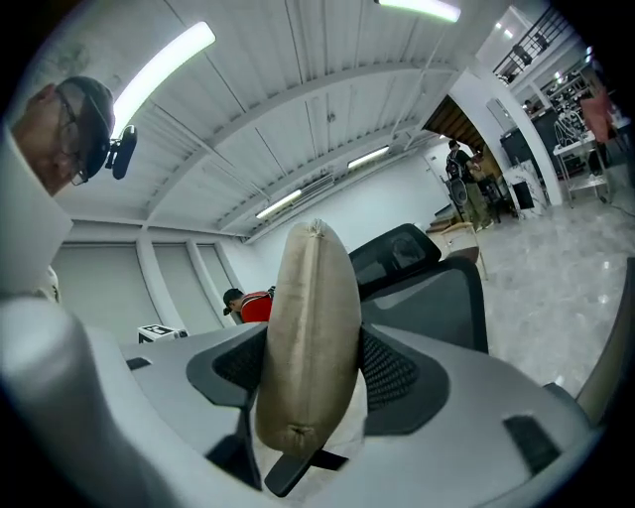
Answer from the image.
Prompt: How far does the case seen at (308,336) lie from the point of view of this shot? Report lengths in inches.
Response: Around 3.0 inches.

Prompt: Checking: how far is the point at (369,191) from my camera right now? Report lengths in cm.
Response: Around 432.6 centimeters.

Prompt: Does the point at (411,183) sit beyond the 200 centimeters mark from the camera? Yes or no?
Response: Yes.

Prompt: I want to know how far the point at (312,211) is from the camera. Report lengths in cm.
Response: Around 446.6 centimeters.

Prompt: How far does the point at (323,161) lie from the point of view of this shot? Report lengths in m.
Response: Around 2.936 meters.

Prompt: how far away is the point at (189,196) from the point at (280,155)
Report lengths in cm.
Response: Around 168.3 centimeters.

